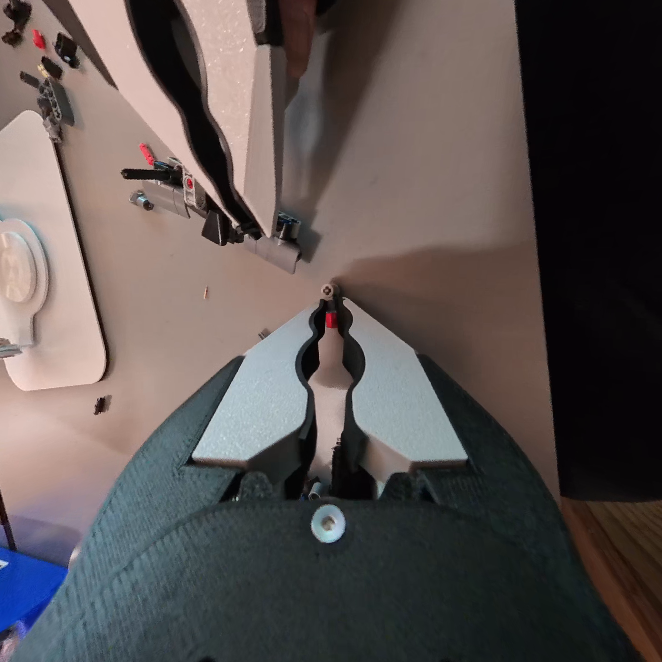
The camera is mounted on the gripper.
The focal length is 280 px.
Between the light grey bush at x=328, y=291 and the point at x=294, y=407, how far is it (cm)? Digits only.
8.4

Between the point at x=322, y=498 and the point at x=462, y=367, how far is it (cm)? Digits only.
11.5

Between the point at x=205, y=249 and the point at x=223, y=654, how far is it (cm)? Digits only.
18.7

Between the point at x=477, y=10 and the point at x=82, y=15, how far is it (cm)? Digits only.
14.4

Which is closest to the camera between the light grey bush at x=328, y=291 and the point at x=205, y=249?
light grey bush at x=328, y=291

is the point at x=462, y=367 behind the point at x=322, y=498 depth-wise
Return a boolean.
False

